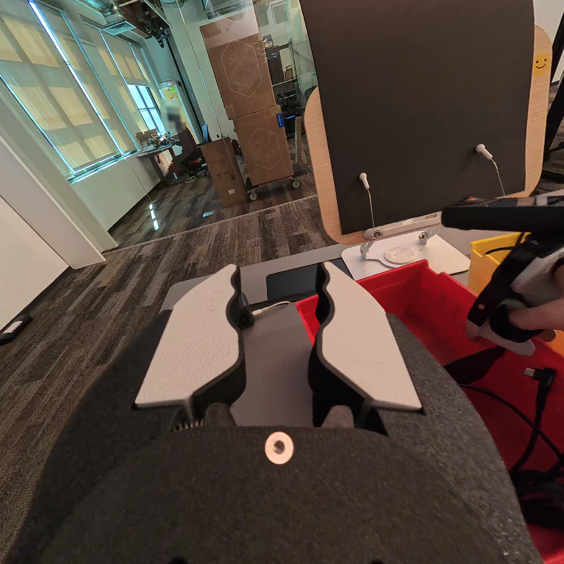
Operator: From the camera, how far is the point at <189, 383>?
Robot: 6.5 centimeters.
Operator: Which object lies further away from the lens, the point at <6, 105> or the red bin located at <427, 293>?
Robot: The point at <6, 105>.
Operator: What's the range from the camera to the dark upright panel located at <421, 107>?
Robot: 34.0 centimeters.
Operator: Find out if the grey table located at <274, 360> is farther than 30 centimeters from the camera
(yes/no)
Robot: Yes.
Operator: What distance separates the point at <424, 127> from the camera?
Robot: 34.6 centimeters.
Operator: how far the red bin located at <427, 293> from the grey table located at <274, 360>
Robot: 26.6 centimeters.
